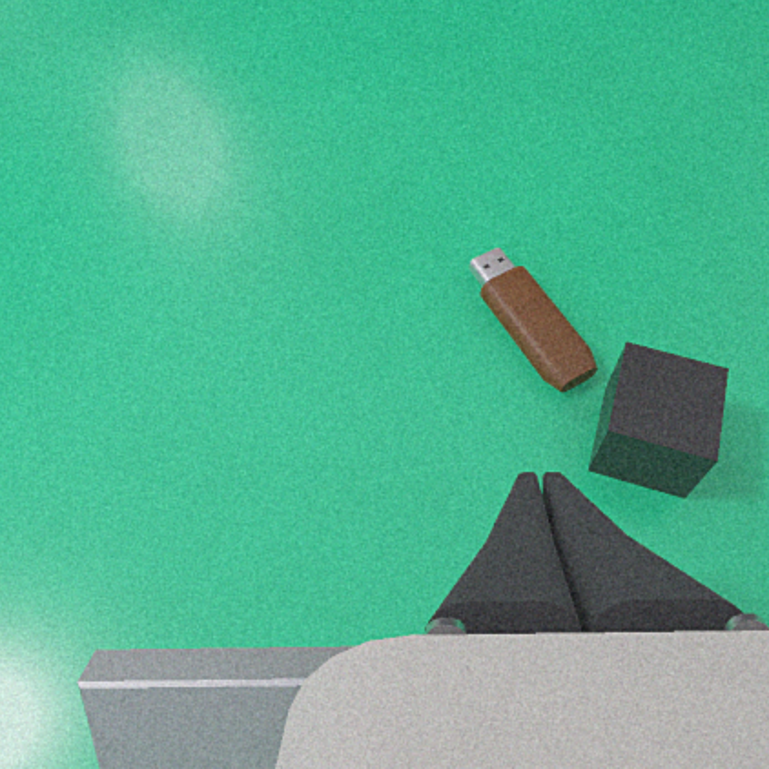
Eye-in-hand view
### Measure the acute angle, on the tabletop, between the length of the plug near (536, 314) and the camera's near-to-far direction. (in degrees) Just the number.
24

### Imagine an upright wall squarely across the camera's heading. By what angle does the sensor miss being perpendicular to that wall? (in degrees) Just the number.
28

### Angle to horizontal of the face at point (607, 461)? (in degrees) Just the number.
90

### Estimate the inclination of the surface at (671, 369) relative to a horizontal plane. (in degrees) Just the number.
0

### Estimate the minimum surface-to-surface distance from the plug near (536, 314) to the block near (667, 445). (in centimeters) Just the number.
0.5

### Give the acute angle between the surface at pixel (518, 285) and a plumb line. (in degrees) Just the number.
89

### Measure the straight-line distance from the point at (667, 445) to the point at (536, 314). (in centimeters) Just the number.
6.0

